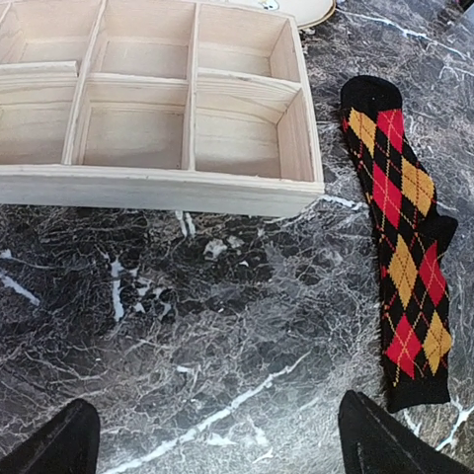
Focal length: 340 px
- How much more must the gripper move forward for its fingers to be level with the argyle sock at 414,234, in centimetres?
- About 17.1 centimetres along the axis.
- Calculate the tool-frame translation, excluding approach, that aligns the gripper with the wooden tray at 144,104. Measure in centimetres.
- Move 5.2 centimetres left and 8.2 centimetres up.
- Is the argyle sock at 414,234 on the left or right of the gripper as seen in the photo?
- Easy: right.
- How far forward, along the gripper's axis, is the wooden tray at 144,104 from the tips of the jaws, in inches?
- About 7.4 inches.
